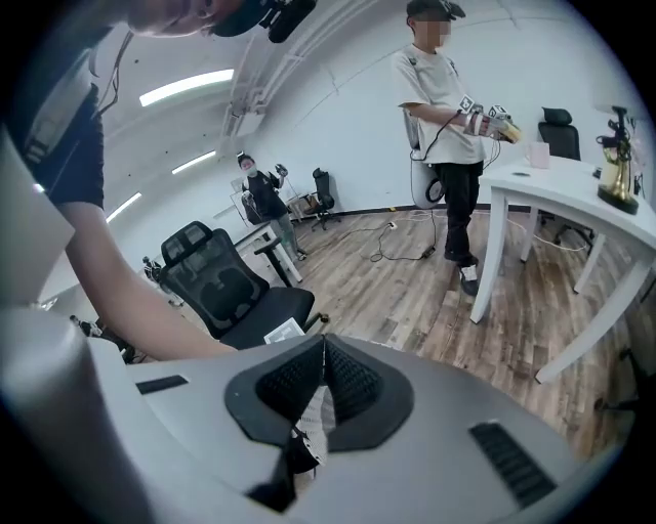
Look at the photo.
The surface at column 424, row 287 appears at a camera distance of 102.2 centimetres.
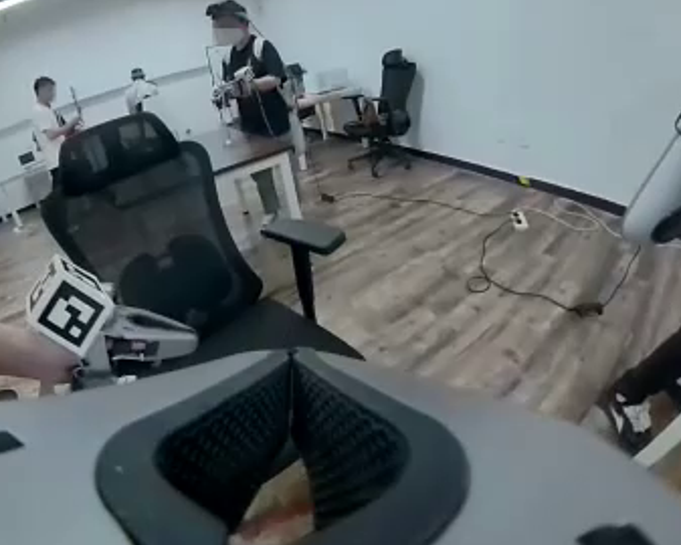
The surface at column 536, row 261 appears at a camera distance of 158.2 centimetres.
